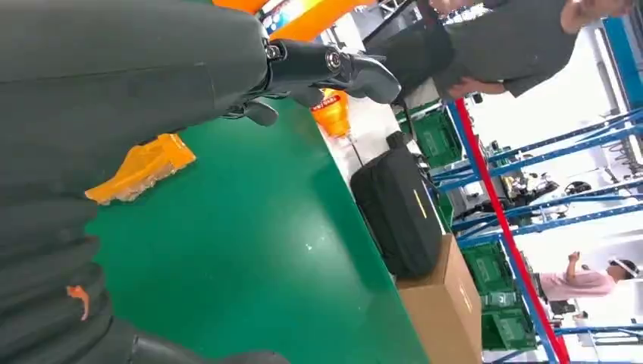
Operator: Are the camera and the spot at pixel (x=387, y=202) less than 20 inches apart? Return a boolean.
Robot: False
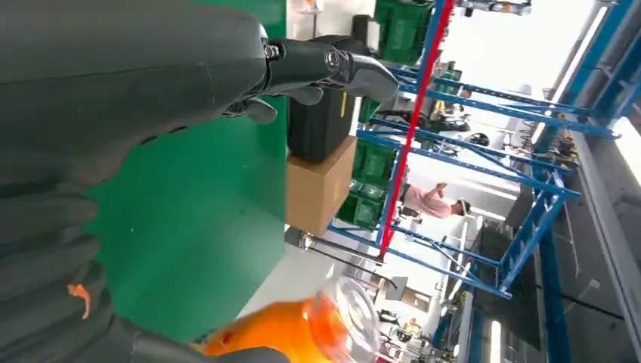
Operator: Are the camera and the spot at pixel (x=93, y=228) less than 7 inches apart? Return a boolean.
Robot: False
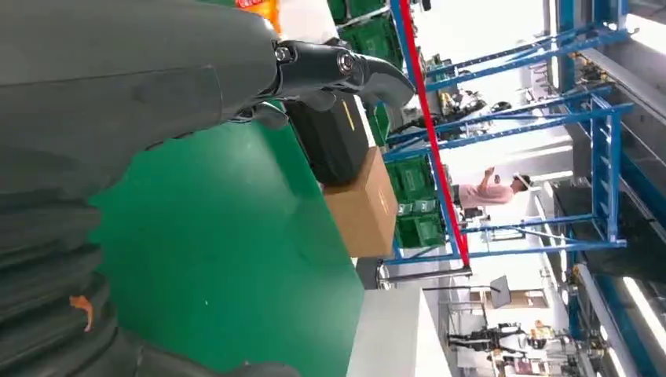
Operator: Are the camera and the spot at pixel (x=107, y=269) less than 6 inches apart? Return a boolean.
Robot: False
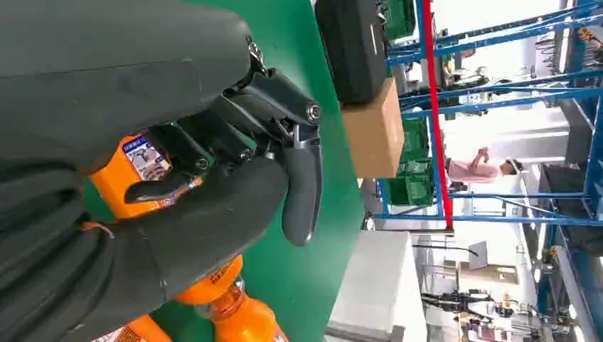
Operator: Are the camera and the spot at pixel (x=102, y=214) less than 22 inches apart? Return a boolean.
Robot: True
